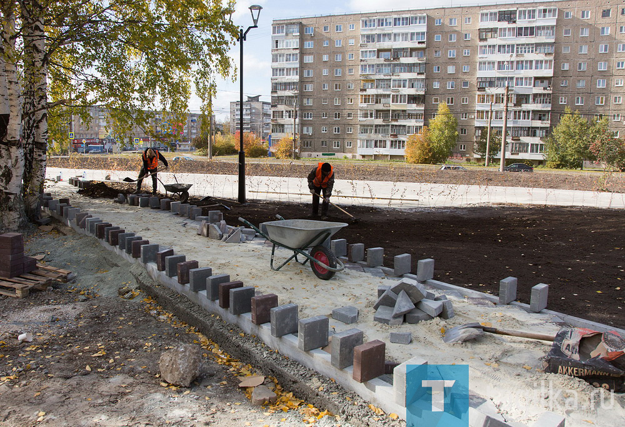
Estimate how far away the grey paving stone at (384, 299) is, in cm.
381.5
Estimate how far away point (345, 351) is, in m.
2.869
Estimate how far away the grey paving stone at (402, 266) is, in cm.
516.0
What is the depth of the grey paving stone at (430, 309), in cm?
370.9
